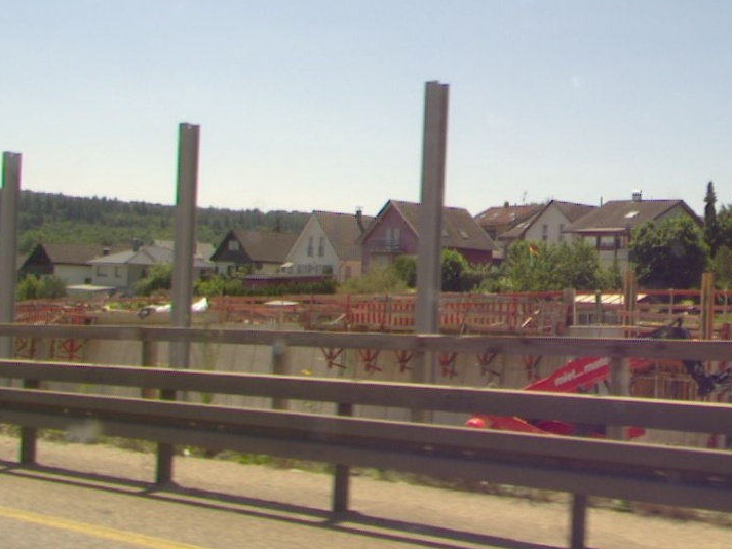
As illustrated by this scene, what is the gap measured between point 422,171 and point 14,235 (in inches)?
395

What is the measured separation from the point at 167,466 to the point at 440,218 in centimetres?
554

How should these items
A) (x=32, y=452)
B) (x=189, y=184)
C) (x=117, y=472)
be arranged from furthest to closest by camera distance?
1. (x=189, y=184)
2. (x=32, y=452)
3. (x=117, y=472)

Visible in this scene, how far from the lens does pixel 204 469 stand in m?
9.39

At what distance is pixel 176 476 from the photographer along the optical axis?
887cm

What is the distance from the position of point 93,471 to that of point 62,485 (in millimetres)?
728

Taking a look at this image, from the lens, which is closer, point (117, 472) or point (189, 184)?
point (117, 472)

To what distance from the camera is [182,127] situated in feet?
53.8

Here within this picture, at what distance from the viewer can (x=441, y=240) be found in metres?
13.0

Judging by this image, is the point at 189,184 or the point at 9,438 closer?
the point at 9,438

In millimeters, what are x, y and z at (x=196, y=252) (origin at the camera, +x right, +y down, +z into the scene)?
(-2490, -316, 16525)

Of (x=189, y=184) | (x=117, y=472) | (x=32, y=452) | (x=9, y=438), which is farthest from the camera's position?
(x=189, y=184)

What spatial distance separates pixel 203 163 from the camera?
1658 centimetres

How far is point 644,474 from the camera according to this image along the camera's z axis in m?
21.0

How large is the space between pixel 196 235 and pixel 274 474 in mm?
8090

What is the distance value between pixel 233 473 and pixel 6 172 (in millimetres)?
12544

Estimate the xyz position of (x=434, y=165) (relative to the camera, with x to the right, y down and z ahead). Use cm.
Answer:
(90, -133, 1289)

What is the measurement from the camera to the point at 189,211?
651 inches

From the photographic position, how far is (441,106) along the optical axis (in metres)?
12.9

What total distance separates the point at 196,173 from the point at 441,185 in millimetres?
4989

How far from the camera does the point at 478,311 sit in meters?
36.0

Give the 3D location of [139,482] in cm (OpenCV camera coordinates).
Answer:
(-177, 163, 879)
